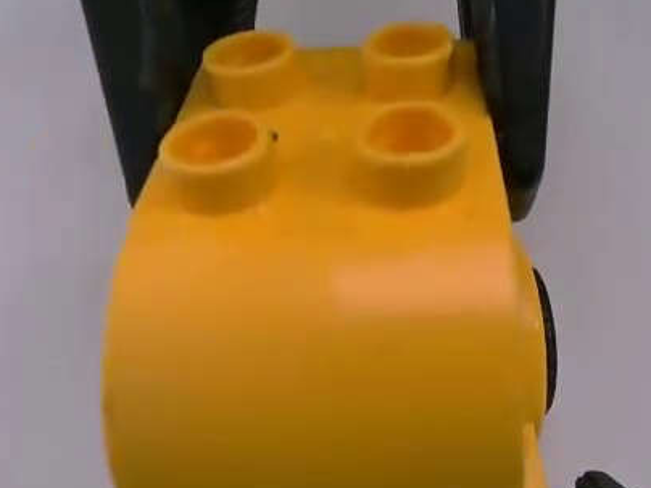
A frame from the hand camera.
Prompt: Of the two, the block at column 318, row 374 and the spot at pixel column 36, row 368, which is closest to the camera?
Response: block at column 318, row 374

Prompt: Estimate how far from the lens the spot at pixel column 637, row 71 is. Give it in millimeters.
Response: 176

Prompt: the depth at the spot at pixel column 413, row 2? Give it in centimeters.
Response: 21

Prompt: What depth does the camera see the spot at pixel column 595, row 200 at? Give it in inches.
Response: 6

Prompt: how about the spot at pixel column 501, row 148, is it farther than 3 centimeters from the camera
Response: yes

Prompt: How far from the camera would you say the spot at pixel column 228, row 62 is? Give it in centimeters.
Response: 7

